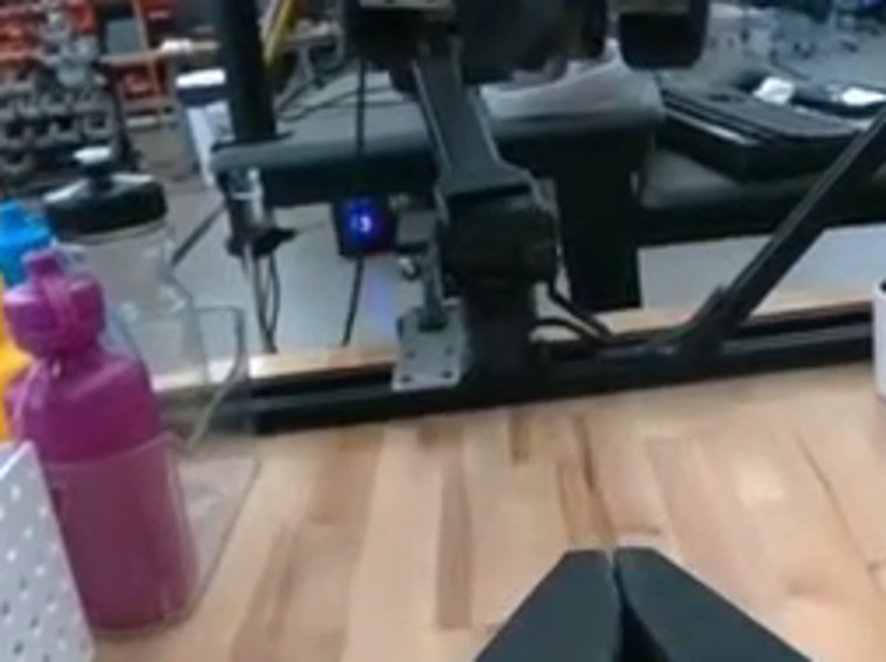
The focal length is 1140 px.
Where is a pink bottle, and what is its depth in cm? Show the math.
Pixel: (85, 401)
Edge pixels: (32, 254), (155, 623)
Span in pixels = √((155 - 32)² + (623 - 254)²) = 389 px
Actual span ≈ 19.7 cm
Depth = focal length × actual span / span in pixels = 1140 × 19.7 / 389 = 57.7 cm
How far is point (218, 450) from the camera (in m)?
0.726
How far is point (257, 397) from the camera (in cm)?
85.0
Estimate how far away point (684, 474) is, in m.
0.688
